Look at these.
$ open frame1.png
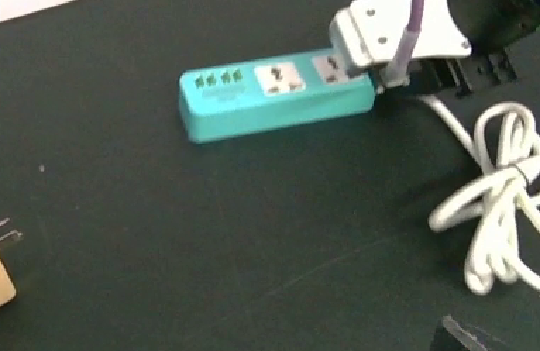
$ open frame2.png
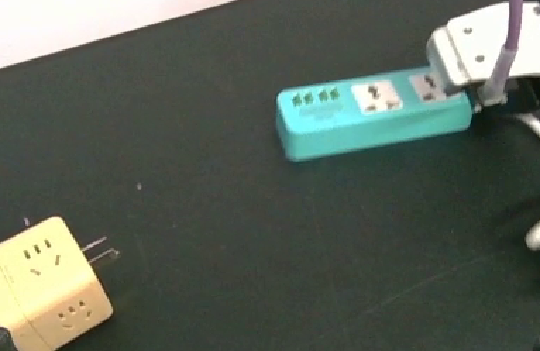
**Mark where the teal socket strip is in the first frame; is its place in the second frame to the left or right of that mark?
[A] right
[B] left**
A

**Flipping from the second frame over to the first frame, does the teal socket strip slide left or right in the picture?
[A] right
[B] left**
B

